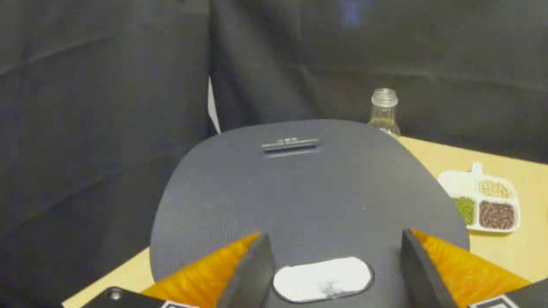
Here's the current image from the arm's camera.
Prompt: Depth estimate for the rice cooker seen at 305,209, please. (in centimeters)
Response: 20.2

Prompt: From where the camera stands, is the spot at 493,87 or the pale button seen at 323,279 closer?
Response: pale button seen at 323,279

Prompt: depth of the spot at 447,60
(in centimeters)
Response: 49.7

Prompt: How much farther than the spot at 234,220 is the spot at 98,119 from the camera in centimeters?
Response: 42.4

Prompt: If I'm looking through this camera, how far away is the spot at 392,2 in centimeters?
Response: 49.4

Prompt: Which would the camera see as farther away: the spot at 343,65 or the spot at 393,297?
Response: spot at 343,65

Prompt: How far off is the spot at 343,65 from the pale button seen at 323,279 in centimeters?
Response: 61.3

